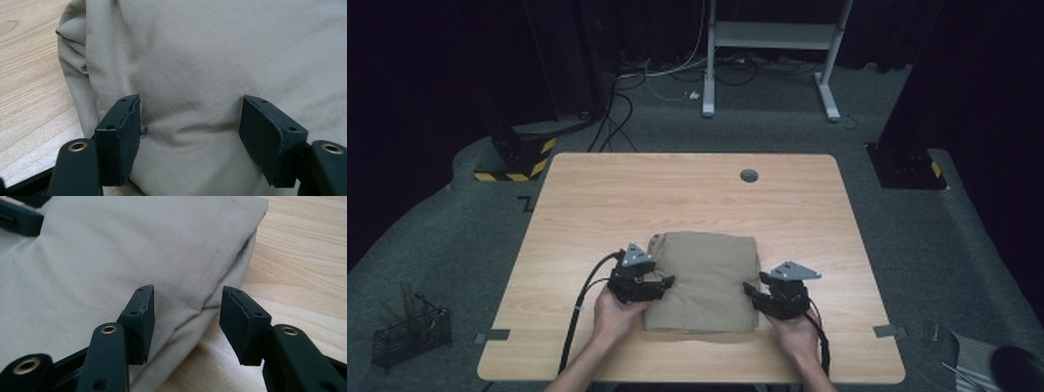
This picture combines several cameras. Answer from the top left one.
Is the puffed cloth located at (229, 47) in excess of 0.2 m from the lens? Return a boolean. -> false
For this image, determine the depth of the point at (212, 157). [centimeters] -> About 8.7 cm from the camera.
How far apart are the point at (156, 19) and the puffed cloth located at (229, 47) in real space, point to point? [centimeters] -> Estimated: 4.0 cm.
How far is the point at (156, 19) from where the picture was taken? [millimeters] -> It's roughly 104 mm from the lens.
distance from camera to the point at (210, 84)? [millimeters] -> It's 94 mm away.
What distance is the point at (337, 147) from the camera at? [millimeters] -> Around 63 mm.
